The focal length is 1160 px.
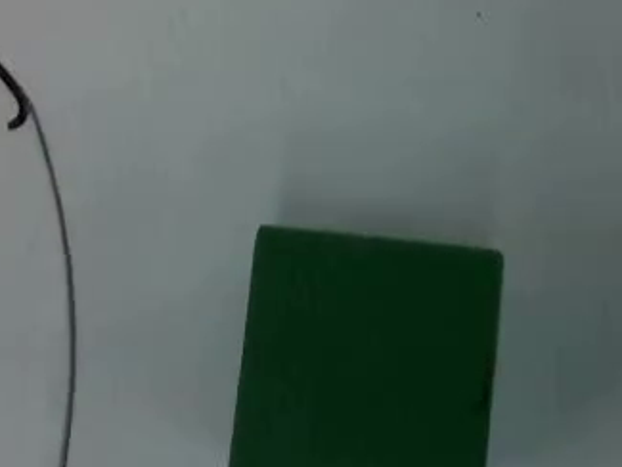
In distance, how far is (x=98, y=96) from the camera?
0.950ft

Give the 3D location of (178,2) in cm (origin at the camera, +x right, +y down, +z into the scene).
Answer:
(-3.1, -5.5, 29.2)

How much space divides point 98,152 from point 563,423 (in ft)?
0.419

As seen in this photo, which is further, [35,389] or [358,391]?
[35,389]

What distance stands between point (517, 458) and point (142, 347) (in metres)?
0.092

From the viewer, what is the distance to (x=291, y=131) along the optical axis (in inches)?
11.14

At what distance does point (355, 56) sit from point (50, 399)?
4.27 inches

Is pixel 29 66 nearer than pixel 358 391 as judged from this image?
No

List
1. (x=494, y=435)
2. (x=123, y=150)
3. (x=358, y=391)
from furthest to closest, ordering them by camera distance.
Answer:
(x=123, y=150), (x=494, y=435), (x=358, y=391)

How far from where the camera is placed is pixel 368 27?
0.286m

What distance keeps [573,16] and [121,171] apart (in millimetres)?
114

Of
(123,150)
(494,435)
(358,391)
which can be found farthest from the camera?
(123,150)

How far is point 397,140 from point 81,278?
0.268 ft

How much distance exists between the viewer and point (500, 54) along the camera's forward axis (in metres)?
0.281

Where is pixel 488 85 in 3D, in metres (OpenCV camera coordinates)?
(0.043, -0.036, 0.280)

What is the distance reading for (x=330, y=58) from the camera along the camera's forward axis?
285 mm

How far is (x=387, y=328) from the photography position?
222mm

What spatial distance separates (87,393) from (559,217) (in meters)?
0.118

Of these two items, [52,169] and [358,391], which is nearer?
[358,391]

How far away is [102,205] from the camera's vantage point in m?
0.285

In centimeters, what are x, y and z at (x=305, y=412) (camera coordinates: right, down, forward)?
(-0.1, 3.4, 22.1)

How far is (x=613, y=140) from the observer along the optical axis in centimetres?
27.4

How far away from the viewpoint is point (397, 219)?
10.88 inches
